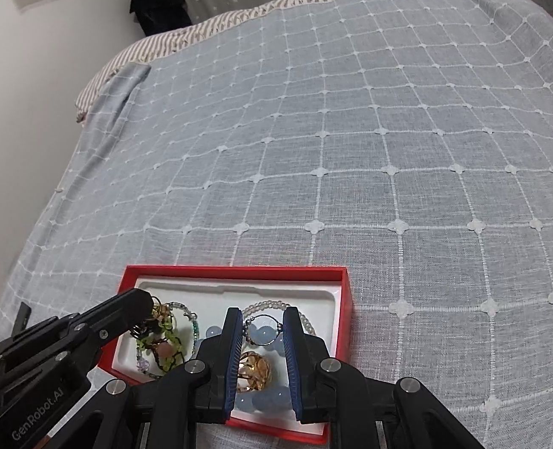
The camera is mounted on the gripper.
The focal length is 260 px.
The extra depth of pixel <204, 61> over pixel <171, 145> is 0.192m.
In camera coordinates, pixel <442, 144> has a depth of 0.240m.
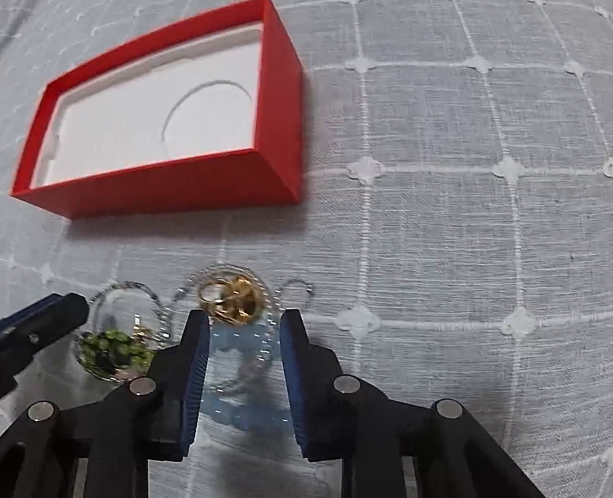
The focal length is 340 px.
The extra depth of pixel <66, 46> over pixel <429, 330> is 0.163m.
In camera coordinates, pixel <250, 204> has a depth of 0.169m.
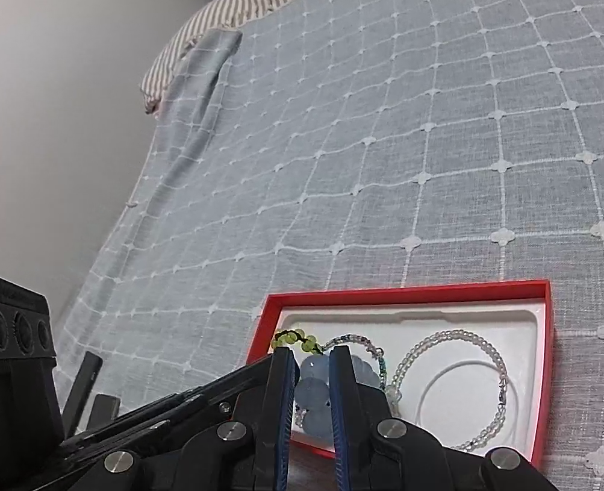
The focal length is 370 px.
The extra depth of pixel <43, 100> over pixel <380, 244> is 1.070m.
In camera coordinates, pixel <156, 10> has a depth of 1.792m.
